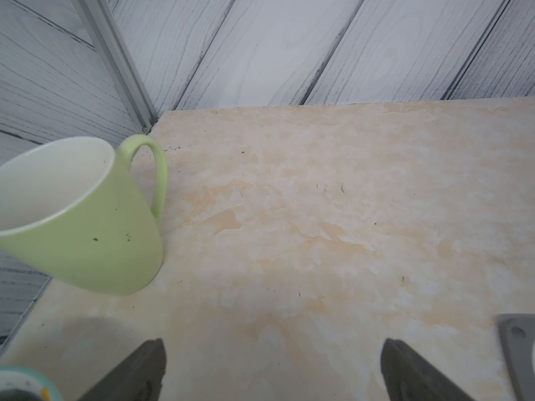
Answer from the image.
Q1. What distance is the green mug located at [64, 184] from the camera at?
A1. That's 16.0 centimetres.

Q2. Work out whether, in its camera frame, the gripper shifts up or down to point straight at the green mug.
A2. Camera frame says up.

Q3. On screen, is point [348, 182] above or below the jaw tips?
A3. In the picture, point [348, 182] is above the jaw tips.

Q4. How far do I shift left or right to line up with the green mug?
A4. Should be 13.6 centimetres to the left.

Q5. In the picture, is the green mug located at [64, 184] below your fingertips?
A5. No.

